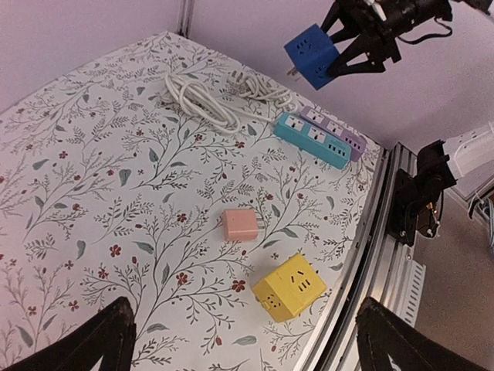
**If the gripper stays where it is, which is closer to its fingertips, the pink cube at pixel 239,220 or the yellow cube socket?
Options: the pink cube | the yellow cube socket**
the yellow cube socket

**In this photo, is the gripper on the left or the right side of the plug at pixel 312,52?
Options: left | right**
left

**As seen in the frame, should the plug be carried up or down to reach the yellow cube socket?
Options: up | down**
down

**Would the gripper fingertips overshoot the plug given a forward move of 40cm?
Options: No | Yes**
Yes

